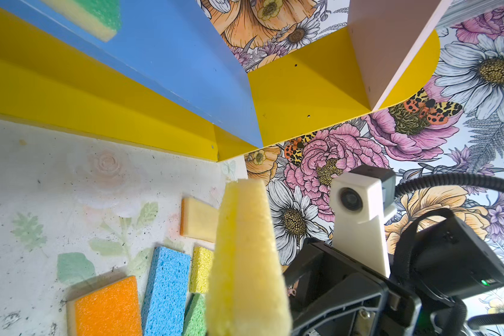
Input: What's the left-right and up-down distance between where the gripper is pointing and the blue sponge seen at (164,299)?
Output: The horizontal and vertical correction to target the blue sponge seen at (164,299) is 11.4 cm to the left and 20.4 cm down.
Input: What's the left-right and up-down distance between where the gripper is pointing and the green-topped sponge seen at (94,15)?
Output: The horizontal and vertical correction to target the green-topped sponge seen at (94,15) is 9.2 cm to the left and 11.4 cm up.
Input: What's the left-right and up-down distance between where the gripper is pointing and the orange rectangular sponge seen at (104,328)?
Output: The horizontal and vertical correction to target the orange rectangular sponge seen at (104,328) is 14.7 cm to the left and 14.8 cm down.
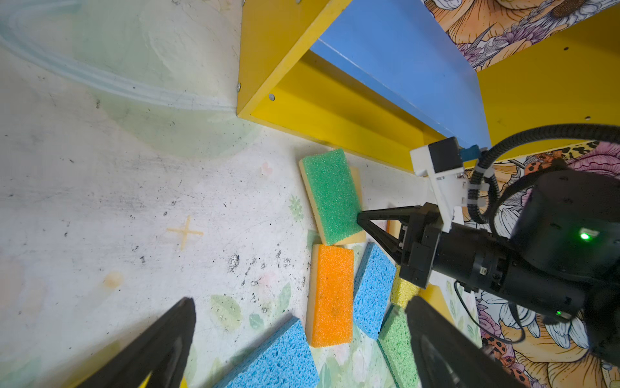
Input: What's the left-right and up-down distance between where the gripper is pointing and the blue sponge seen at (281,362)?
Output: The horizontal and vertical correction to target the blue sponge seen at (281,362) is 2.2 cm to the left and 18.1 cm down.
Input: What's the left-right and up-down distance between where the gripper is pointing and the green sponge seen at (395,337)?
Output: The horizontal and vertical correction to target the green sponge seen at (395,337) is 15.7 cm to the right and 28.3 cm down.
